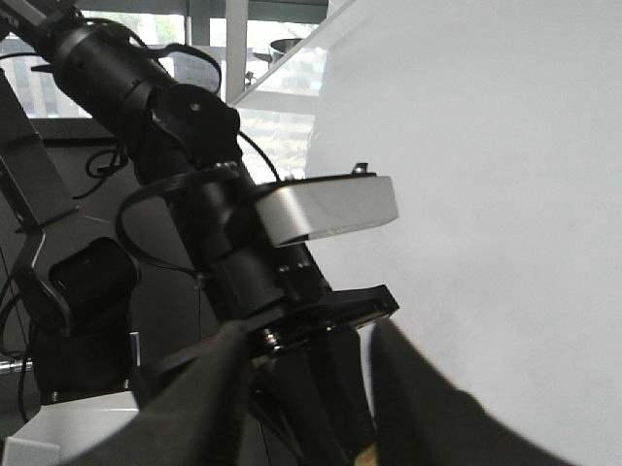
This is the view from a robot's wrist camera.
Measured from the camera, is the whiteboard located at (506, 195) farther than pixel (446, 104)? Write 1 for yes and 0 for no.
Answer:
0
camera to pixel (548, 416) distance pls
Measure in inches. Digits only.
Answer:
12.3
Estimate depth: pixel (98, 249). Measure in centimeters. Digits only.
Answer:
46.3
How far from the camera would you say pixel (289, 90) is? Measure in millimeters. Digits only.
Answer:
823
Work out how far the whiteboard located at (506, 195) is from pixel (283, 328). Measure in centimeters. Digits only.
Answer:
27.3
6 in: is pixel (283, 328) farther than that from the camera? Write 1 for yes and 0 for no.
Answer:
1
